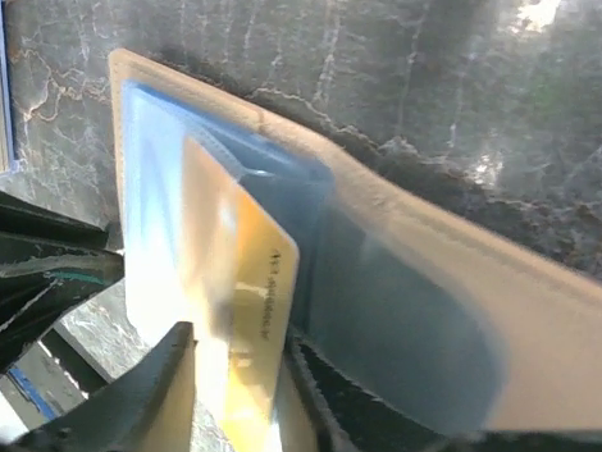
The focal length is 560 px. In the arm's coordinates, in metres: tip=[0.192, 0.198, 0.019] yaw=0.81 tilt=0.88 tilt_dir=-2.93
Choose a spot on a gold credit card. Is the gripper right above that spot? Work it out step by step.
Gold credit card: pixel (241, 254)
Where the gripper would land: (236, 331)
Error right in the picture ≈ 0.010 m
Error up in the picture ≈ 0.027 m
Picture right, in the arm's axes = (cos(yaw), sin(yaw)) = (cos(0.81), sin(0.81)) = (0.689, 0.724)
Picture up, in the arm's axes = (-sin(yaw), cos(yaw)) = (-0.724, 0.689)
Move = error right × picture right + error up × picture up = 0.010 × (0.689, 0.724) + 0.027 × (-0.724, 0.689) = (-0.013, 0.026) m
Target = tip + move = (0.192, 0.198) + (-0.013, 0.026) = (0.179, 0.224) m
Length of the move = √((-0.013)² + 0.026²) = 0.029 m
Lined up (within 0.02 m)? 0.029 ≥ 0.02, so no
